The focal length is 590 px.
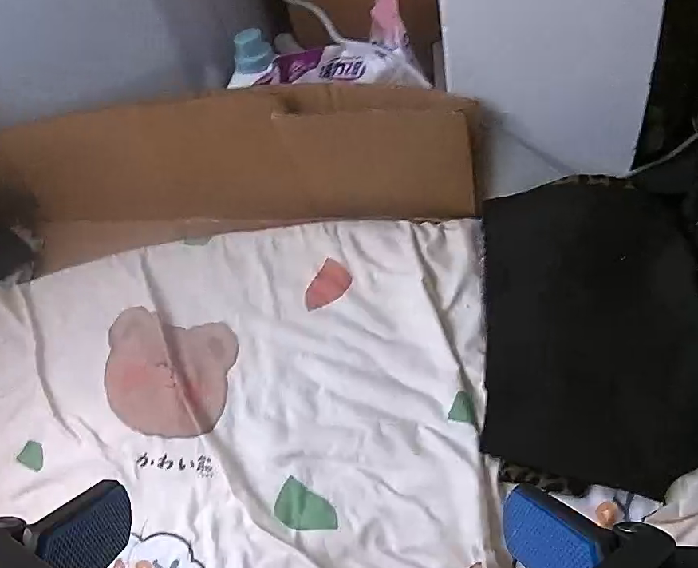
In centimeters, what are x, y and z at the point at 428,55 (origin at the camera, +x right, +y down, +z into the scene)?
(12.0, -34.2, 83.5)

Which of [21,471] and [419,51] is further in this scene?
[419,51]

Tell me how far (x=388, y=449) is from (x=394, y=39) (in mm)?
520

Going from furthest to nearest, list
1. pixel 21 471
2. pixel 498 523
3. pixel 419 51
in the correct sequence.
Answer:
pixel 419 51 > pixel 21 471 > pixel 498 523

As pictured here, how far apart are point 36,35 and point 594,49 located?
0.701 m

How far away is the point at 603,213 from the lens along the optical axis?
641mm

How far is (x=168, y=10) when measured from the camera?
68.8 centimetres

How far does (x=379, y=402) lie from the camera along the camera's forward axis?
647 mm

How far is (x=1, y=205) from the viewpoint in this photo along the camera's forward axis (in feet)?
3.012

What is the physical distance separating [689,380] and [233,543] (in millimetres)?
519

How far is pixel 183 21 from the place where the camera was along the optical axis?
71.2cm

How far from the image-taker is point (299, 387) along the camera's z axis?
67.5 centimetres

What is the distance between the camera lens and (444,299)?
698mm

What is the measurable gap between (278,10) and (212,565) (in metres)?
0.815

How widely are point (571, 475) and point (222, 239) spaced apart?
21.87 inches

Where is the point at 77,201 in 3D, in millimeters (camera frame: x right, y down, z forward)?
(-437, -142, 887)

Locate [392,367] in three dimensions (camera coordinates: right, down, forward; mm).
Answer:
(49, 95, 668)

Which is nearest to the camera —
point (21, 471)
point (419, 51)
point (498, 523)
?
point (498, 523)

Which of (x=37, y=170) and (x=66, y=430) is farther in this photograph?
(x=37, y=170)

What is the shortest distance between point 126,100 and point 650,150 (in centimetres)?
73.4

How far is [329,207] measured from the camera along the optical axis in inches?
31.47

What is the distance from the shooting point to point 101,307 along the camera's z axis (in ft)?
2.581

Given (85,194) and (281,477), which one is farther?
(85,194)
